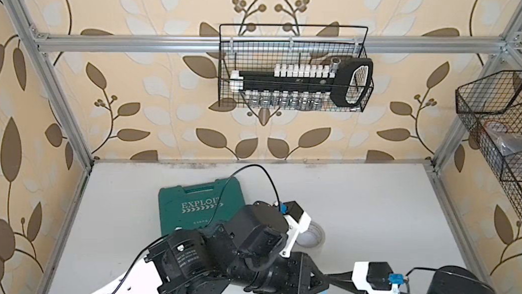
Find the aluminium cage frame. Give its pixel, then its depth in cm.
(503, 45), 91.9 cm
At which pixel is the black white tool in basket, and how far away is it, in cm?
(349, 83), 85.3 cm
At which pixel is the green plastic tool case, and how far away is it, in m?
(188, 203), 1.061 m
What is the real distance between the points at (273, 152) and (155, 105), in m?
0.410
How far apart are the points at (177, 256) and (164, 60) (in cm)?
71.2
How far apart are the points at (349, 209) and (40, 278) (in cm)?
90.5
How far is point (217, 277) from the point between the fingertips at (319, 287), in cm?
23.4
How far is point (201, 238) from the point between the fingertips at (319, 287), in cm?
24.1
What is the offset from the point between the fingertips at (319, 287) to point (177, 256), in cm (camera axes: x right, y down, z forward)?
-20.5, -7.8, -17.3
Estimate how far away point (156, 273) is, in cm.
42.6
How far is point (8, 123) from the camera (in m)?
0.868
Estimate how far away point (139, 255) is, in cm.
43.8
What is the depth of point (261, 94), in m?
0.872
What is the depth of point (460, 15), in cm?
89.3
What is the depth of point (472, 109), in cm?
81.1
